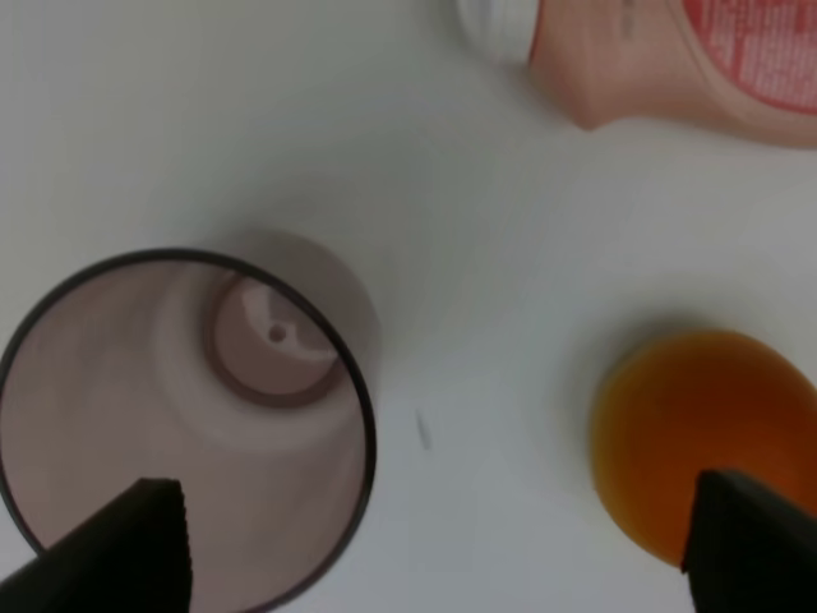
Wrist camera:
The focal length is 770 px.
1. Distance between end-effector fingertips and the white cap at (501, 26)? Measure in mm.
132
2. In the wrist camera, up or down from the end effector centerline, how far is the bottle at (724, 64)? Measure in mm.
56 up
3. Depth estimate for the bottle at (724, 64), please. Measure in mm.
196
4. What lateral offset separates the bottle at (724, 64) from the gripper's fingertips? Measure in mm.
75 right
